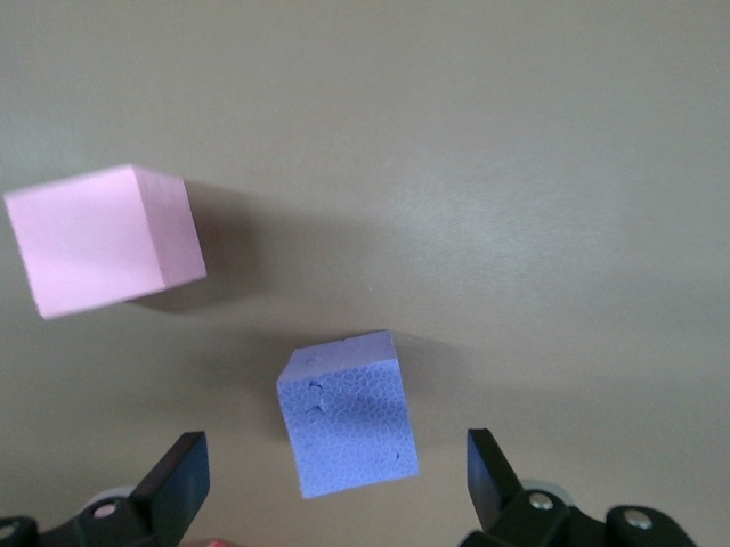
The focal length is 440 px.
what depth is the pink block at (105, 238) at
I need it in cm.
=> Approx. 20.2 cm.
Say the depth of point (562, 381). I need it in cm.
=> Approx. 27.1 cm.
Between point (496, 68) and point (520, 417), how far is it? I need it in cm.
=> Approx. 21.0 cm.
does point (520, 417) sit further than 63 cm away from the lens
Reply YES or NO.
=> NO.
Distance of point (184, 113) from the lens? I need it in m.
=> Approx. 0.256 m.
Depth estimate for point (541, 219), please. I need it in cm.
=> Approx. 26.2 cm.
